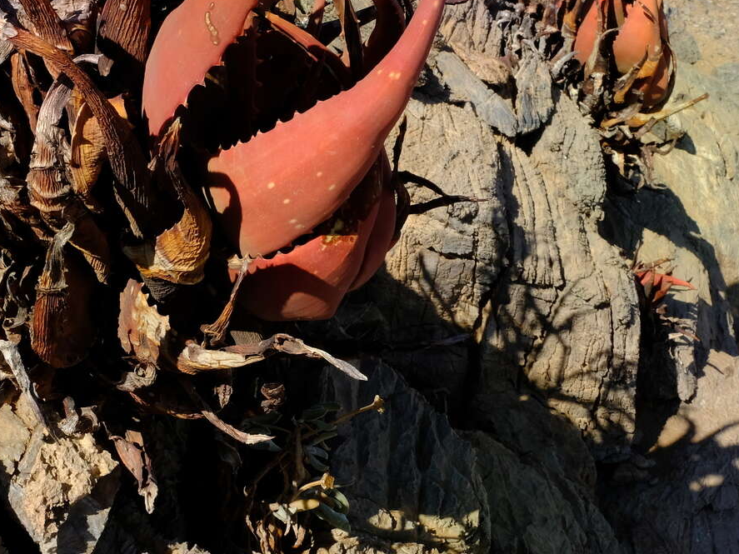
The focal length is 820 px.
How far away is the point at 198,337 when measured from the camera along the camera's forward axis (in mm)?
1599

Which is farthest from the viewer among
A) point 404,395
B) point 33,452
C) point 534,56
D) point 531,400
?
point 534,56

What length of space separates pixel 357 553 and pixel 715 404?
280 cm

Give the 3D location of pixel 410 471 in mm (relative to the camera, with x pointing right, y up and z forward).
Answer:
(116, -538, 2435)

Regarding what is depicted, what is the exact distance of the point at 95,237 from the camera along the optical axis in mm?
1467

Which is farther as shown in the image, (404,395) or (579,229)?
(579,229)

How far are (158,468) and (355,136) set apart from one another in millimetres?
1056

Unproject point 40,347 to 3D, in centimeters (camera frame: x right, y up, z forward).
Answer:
(-59, -12, 151)

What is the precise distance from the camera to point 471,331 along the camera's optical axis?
3242mm

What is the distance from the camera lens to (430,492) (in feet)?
7.99

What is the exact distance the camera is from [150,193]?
4.68 feet

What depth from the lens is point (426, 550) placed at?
2342mm

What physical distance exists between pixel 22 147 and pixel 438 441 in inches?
61.2

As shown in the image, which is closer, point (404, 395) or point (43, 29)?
point (43, 29)

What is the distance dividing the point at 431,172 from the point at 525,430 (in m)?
1.09

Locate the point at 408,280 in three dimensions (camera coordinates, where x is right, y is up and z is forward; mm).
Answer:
(143, -1, 3023)

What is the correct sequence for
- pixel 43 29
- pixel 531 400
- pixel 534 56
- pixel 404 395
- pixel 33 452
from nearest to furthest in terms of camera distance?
pixel 43 29, pixel 33 452, pixel 404 395, pixel 531 400, pixel 534 56

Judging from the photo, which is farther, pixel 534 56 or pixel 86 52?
pixel 534 56

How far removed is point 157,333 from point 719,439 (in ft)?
11.5

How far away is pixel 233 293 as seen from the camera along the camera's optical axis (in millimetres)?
1435

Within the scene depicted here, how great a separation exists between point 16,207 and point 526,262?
2.39 metres

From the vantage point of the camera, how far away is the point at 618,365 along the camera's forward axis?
375 cm

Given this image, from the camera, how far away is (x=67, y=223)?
1.41 metres
